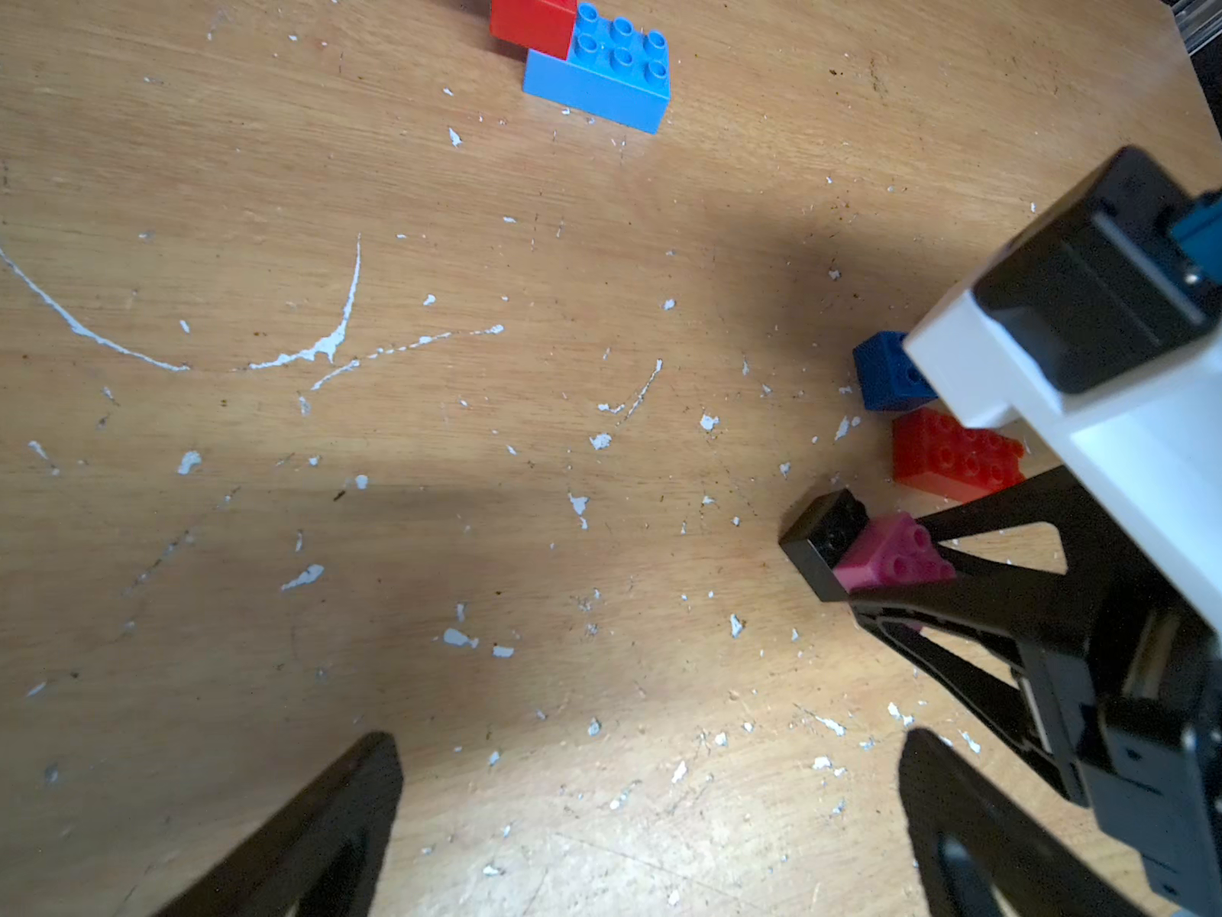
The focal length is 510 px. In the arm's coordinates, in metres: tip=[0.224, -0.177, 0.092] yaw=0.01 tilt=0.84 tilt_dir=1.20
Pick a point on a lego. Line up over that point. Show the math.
Lego: pixel (958, 463)
Where the gripper would land: (536, 696)
Error right in the image: about 0.192 m
Error up in the image: about 0.090 m
Image right, in the arm's axes = (cos(yaw), sin(yaw)) = (cos(0.01), sin(0.01)) = (1.000, 0.010)
Image up, in the arm's axes = (-sin(yaw), cos(yaw)) = (-0.010, 1.000)
Move = error right * image right + error up * image up = 0.192 * (1.000, 0.010) + 0.090 * (-0.010, 1.000) = (0.191, 0.092) m
Target = tip + move = (0.224, -0.177) + (0.191, 0.092) = (0.415, -0.085) m
Length of the move = sqrt(0.191^2 + 0.092^2) = 0.212 m
Lined up before moving (within 0.02 m)? 0.212 >= 0.02, so no
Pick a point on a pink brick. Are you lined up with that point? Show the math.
Pink brick: pixel (892, 555)
Where the gripper would land: (536, 696)
Error right in the image: about 0.116 m
Error up in the image: about 0.044 m
Image right, in the arm's axes = (cos(yaw), sin(yaw)) = (cos(0.01), sin(0.01)) = (1.000, 0.010)
Image up, in the arm's axes = (-sin(yaw), cos(yaw)) = (-0.010, 1.000)
Move = error right * image right + error up * image up = 0.116 * (1.000, 0.010) + 0.044 * (-0.010, 1.000) = (0.116, 0.045) m
Target = tip + move = (0.224, -0.177) + (0.116, 0.045) = (0.340, -0.132) m
Length of the move = sqrt(0.116^2 + 0.045^2) = 0.124 m
Lined up (within 0.02 m)? 0.124 >= 0.02, so no
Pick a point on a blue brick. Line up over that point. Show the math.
Blue brick: pixel (612, 81)
Where the gripper would land: (536, 696)
Error right in the image: about 0.016 m
Error up in the image: about 0.235 m
Image right, in the arm's axes = (cos(yaw), sin(yaw)) = (cos(0.01), sin(0.01)) = (1.000, 0.010)
Image up, in the arm's axes = (-sin(yaw), cos(yaw)) = (-0.010, 1.000)
Move = error right * image right + error up * image up = 0.016 * (1.000, 0.010) + 0.235 * (-0.010, 1.000) = (0.014, 0.235) m
Target = tip + move = (0.224, -0.177) + (0.014, 0.235) = (0.238, 0.058) m
Length of the move = sqrt(0.014^2 + 0.235^2) = 0.235 m
Lined up before moving (within 0.02 m)? 0.235 >= 0.02, so no
